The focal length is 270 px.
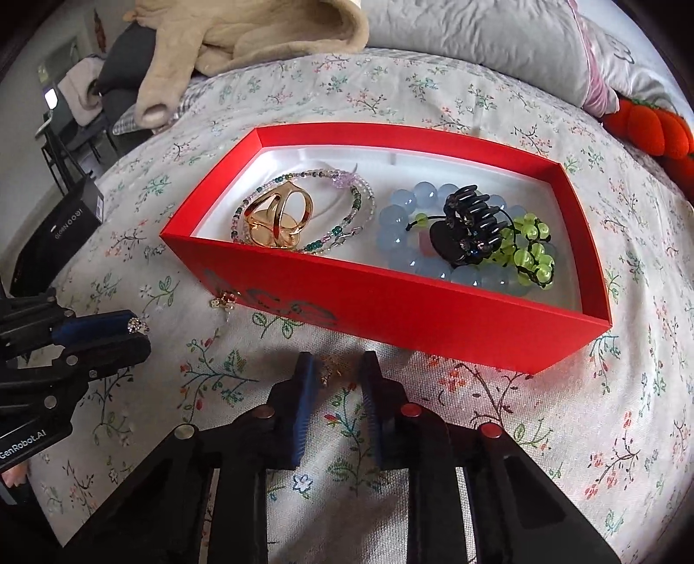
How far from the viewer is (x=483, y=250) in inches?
3.01

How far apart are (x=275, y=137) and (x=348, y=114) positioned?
0.639 feet

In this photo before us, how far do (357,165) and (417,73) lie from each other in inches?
11.47

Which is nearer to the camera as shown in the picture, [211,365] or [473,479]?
[473,479]

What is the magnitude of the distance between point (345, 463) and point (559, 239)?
0.132 metres

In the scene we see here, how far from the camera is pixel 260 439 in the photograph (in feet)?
0.216

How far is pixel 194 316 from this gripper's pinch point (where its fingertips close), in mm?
89

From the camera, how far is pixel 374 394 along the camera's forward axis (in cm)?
8.8

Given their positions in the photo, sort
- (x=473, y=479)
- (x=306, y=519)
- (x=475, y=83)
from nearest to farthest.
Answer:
(x=473, y=479) → (x=306, y=519) → (x=475, y=83)

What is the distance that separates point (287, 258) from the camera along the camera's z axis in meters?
0.083

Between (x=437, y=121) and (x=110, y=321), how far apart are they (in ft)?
1.216

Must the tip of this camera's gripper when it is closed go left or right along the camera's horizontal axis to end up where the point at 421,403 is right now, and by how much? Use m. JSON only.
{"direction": "right", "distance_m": 0.034}

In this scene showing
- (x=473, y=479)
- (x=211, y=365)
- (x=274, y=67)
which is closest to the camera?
(x=473, y=479)

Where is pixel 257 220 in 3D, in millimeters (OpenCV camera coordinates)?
(-33, -29, 100)

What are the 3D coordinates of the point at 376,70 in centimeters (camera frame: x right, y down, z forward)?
(5.5, -32.8, 28.9)

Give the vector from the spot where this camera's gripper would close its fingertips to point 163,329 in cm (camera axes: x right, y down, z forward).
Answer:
(-10.8, -1.5, 0.6)

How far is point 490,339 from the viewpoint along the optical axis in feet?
0.274

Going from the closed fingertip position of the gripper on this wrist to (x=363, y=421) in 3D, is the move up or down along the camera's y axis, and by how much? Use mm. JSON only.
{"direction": "down", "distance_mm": 18}

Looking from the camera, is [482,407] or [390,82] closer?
[482,407]

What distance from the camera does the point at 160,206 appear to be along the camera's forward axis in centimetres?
19.6

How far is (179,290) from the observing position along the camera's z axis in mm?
147

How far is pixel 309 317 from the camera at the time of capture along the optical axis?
0.399 feet

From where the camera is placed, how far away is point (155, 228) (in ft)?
0.582

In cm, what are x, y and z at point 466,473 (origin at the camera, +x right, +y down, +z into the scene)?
(3.9, 5.5, 6.1)

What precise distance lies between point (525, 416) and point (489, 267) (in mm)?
69

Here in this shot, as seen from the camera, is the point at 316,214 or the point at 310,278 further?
the point at 316,214

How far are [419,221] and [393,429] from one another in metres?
0.079
